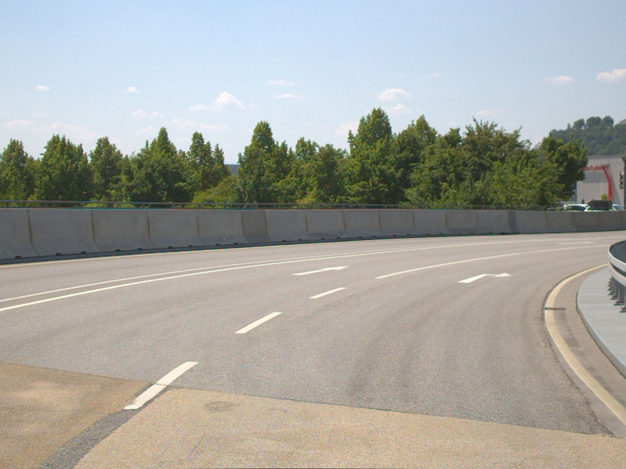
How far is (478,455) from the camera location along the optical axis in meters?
8.58

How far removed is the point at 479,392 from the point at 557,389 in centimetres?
77

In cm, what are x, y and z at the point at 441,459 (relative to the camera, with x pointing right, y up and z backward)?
(81, -140, -841)

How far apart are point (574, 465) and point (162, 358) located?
6105 millimetres

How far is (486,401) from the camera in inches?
434

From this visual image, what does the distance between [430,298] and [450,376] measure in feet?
33.8

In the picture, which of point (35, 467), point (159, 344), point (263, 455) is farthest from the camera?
point (159, 344)

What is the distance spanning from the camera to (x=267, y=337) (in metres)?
15.6

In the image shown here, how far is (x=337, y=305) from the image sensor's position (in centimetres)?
2075

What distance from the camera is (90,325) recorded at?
16.4m

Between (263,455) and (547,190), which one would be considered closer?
(263,455)

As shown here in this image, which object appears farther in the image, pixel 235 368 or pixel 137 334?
pixel 137 334

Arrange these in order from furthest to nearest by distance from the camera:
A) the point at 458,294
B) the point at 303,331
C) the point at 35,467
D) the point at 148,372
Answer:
1. the point at 458,294
2. the point at 303,331
3. the point at 148,372
4. the point at 35,467

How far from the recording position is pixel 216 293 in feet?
73.1

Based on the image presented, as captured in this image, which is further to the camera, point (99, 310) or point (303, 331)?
point (99, 310)

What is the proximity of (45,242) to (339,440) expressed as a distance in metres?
22.9

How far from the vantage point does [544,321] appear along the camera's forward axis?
18.8 metres

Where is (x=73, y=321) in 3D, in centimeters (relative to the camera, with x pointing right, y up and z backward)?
(-303, -109, -1693)

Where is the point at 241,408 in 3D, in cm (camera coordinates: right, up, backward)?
(-56, -135, -1047)

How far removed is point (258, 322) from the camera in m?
17.6

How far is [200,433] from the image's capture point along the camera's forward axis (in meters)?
9.18

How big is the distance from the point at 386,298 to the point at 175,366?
10.1m

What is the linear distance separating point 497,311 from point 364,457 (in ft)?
39.7
